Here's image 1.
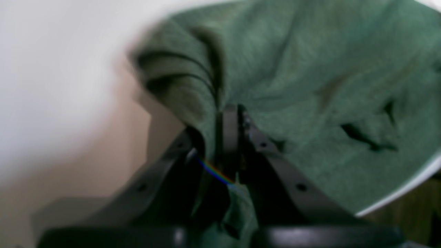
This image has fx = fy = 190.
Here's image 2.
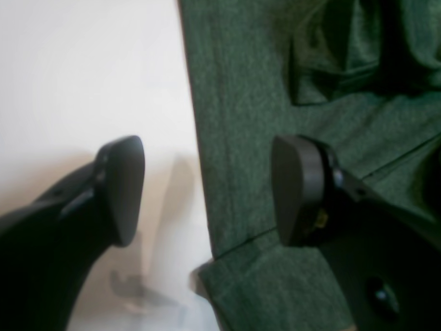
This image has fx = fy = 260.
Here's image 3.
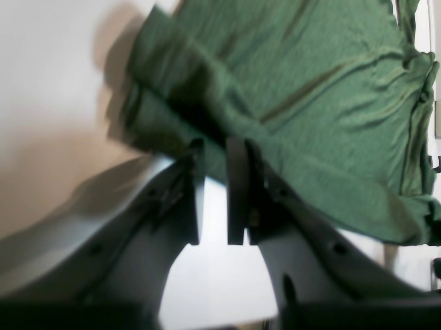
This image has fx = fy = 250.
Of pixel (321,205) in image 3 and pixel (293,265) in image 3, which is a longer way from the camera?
pixel (321,205) in image 3
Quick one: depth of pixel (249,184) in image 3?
9.8 cm
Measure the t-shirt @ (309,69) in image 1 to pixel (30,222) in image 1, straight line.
21.7 cm
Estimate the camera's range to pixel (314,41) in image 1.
14.8 cm
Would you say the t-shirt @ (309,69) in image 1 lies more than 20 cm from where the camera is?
no
